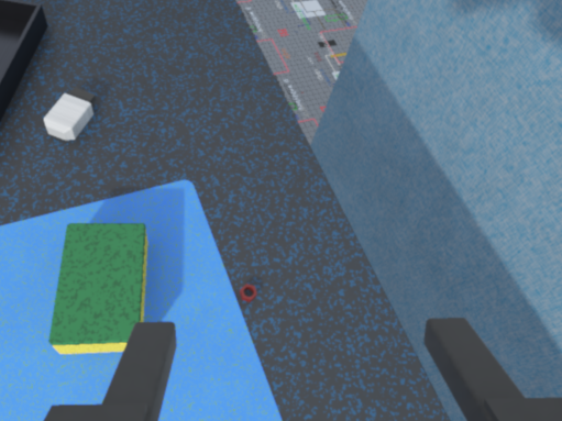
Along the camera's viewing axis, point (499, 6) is 56.0 centimeters out.
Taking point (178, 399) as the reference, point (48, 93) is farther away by 11.2 centimeters.
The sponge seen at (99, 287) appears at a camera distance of 34.9 centimeters.
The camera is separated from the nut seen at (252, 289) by 40.3 centimeters.
